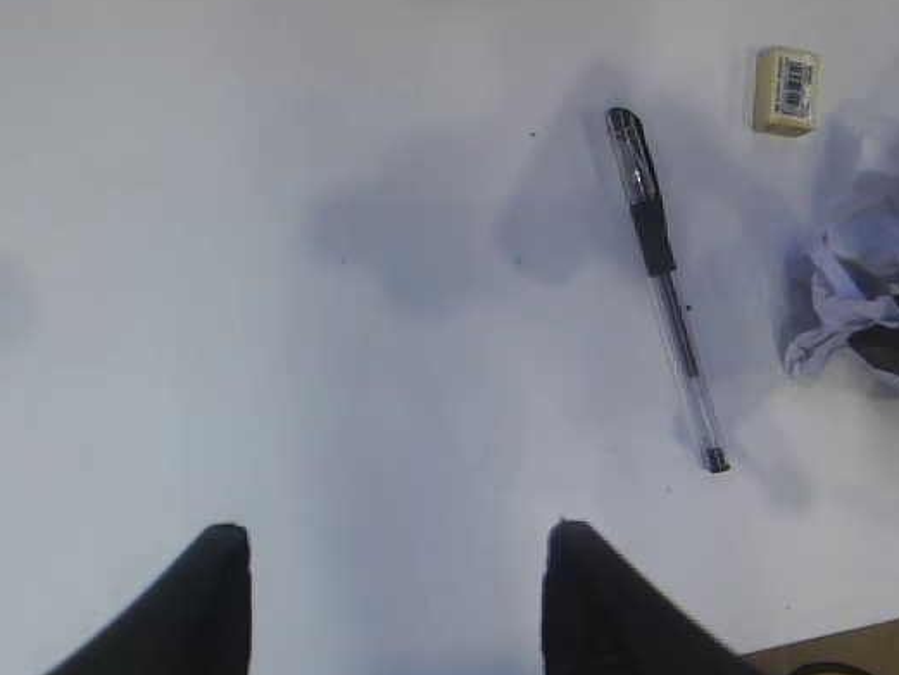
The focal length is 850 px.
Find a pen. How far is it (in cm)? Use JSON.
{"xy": [663, 285], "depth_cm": 34.5}
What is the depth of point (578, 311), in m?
0.340
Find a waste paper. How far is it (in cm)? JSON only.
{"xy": [867, 268], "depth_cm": 33.8}
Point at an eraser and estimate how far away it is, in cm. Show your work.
Location: (789, 90)
Edges: (784, 137), (789, 47)
Size in pixels = √((789 - 784)² + (137 - 47)²) = 90 px
Real size ≈ 3.5 cm
Distance from the camera = focal length × real size / size in pixels = 850 × 3.5 / 90 = 33.1 cm
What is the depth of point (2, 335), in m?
0.296
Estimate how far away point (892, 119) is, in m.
0.372
